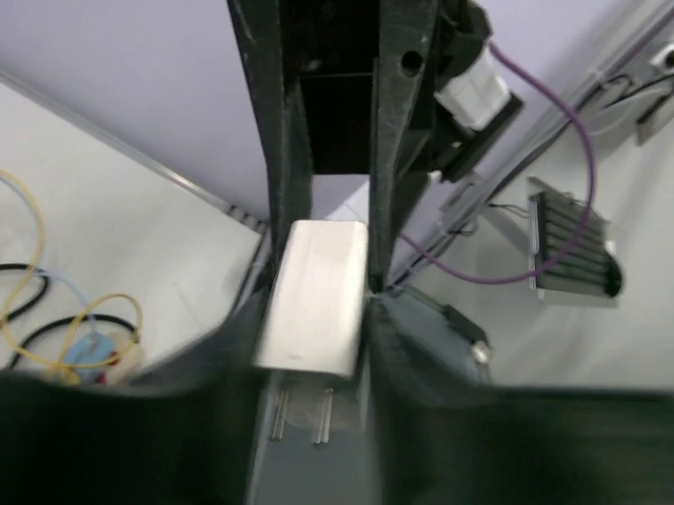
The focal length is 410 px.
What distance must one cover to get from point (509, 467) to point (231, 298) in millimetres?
612

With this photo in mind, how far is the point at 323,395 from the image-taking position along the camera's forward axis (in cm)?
11.9

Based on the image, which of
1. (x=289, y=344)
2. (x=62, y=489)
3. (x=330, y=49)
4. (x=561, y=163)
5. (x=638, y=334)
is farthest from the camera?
(x=638, y=334)

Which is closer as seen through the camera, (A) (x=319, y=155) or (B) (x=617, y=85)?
(A) (x=319, y=155)

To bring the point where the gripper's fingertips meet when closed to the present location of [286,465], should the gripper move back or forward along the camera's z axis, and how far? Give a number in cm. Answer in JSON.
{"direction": "forward", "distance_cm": 33.7}

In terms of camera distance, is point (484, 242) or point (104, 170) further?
point (484, 242)

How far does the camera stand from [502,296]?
1.038 meters

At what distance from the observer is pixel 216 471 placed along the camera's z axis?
0.281ft

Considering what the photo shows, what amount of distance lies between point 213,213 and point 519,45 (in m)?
0.579

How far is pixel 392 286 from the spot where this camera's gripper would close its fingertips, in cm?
76.6

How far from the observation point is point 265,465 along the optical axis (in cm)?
47.1

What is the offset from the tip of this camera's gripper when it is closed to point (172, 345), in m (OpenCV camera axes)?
(-0.197, 0.095, 0.360)

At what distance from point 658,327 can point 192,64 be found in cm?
125.5

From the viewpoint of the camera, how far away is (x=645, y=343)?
43.23 inches

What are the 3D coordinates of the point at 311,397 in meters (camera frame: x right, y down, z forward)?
(-0.007, 0.041, 0.120)

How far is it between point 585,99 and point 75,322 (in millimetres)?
789

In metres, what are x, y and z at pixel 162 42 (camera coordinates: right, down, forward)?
(-0.287, -0.354, 0.678)

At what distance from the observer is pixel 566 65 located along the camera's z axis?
65.9 cm

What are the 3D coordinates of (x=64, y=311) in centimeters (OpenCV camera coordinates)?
(-30.5, 6.4, 45.9)

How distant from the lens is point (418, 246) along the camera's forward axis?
2.769 feet

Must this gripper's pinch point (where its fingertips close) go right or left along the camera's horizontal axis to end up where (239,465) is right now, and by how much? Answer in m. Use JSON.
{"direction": "left", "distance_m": 0.019}

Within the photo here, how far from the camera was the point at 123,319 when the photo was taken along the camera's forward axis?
1.624 ft

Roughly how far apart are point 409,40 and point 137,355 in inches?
16.93

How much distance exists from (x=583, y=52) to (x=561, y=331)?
2.409 feet

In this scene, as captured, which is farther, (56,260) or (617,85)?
(617,85)

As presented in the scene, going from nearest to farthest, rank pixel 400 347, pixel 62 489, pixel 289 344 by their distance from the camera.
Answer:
pixel 62 489, pixel 400 347, pixel 289 344

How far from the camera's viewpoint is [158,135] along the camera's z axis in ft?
2.528
